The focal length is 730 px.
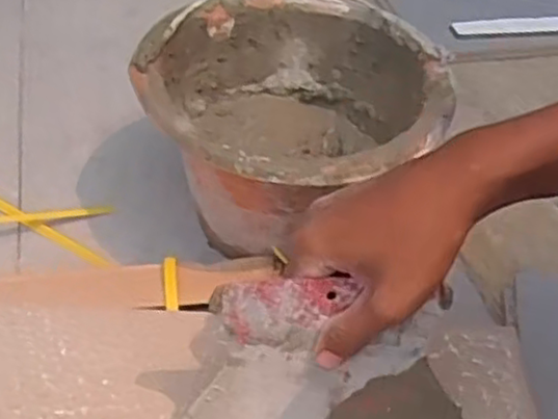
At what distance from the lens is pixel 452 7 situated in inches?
38.40

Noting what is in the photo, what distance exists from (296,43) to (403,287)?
369 mm

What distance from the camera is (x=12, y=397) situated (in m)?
0.482

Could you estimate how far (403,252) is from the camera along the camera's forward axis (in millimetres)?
368

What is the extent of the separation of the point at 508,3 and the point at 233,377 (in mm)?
747

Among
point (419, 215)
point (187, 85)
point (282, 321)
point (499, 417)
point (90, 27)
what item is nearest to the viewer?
point (419, 215)

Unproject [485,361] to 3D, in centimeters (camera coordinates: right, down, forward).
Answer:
(14.6, 10.7, 51.9)

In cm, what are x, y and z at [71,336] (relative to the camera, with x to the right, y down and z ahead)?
(-15.0, 9.2, 52.2)

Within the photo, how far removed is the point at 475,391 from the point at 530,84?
0.480 m

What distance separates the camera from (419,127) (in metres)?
0.531

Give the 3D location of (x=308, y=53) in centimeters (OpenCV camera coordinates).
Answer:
(2.7, -14.5, 68.3)

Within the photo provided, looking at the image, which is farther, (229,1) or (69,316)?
(229,1)

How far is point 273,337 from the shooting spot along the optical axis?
0.416 metres

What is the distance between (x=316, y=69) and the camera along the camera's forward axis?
2.249 ft

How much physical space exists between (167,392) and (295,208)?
161 mm

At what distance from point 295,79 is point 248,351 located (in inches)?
13.49

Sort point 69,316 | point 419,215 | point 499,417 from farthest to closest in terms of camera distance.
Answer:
1. point 69,316
2. point 499,417
3. point 419,215

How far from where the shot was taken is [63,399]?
483 millimetres

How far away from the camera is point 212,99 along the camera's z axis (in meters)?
0.661

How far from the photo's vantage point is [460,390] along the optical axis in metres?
0.500

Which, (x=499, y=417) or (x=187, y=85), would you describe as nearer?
(x=499, y=417)

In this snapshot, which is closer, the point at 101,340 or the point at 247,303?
the point at 247,303
